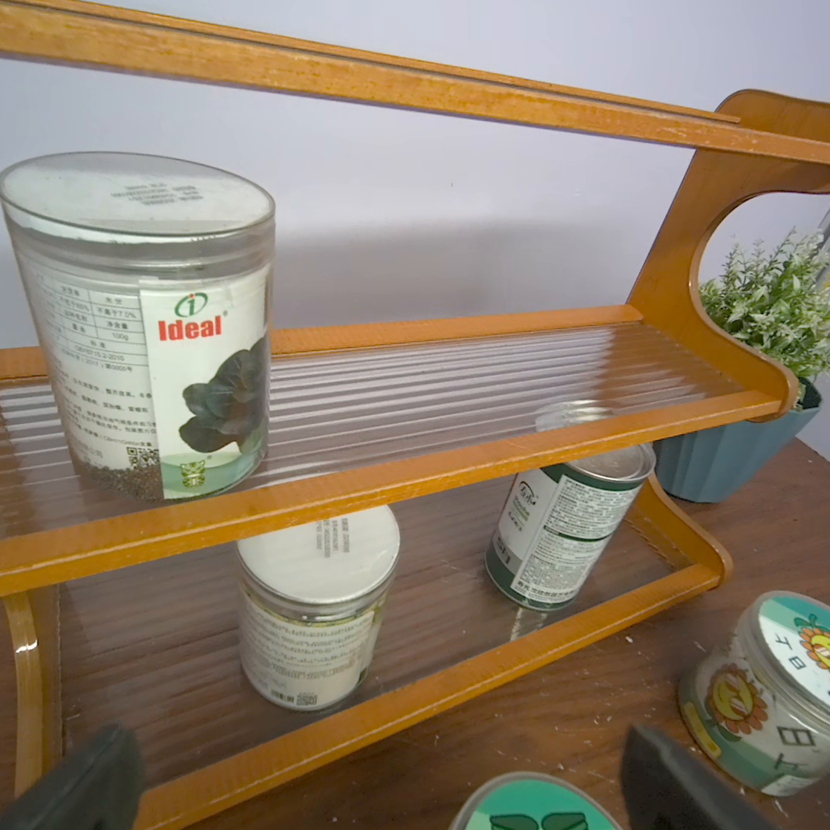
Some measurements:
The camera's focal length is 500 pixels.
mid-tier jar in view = yes
